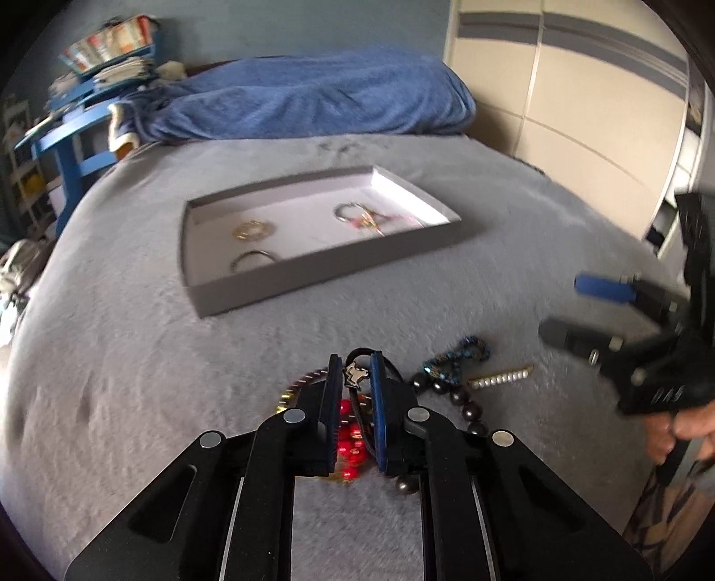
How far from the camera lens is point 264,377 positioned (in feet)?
0.574

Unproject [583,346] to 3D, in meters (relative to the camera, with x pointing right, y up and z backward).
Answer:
(0.115, -0.026, -0.104)

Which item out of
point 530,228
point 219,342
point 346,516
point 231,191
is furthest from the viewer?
point 530,228

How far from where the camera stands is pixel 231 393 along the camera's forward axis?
16.3 centimetres

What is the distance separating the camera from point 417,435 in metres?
0.067

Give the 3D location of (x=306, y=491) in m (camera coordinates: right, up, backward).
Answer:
(-0.029, -0.109, -0.123)

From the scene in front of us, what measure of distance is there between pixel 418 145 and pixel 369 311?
28.18 inches

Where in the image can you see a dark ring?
(250,260)

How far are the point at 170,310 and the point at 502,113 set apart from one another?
6.026 ft

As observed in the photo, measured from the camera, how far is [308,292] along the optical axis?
23.8 centimetres

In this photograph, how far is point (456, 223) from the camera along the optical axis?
0.289 meters

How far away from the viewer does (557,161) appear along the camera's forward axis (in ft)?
3.333

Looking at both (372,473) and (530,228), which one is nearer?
(372,473)

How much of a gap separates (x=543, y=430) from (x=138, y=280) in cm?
39.7

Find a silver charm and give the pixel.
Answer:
(355, 374)

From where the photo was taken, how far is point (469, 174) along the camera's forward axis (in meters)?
0.571

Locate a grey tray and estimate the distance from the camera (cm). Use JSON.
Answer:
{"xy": [321, 275], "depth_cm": 24.1}

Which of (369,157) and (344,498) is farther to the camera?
(369,157)

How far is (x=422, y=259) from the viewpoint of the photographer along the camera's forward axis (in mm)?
288

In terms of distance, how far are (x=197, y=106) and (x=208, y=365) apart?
3.050 feet
